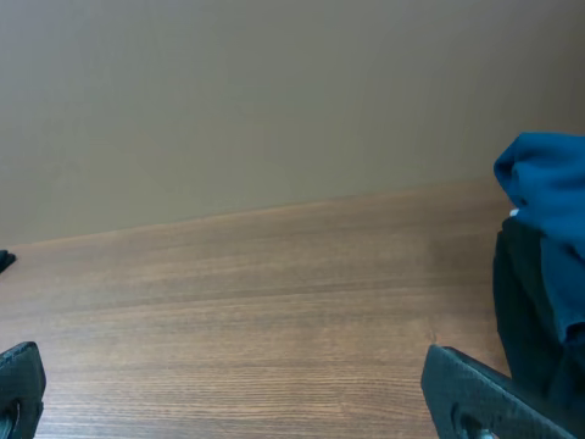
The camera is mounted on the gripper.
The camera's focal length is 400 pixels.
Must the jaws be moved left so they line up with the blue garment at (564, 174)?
no
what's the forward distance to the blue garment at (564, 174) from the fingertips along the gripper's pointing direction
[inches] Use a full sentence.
Along where the gripper points, the separation between its tips and the blue garment at (564, 174) is 8.0 in.
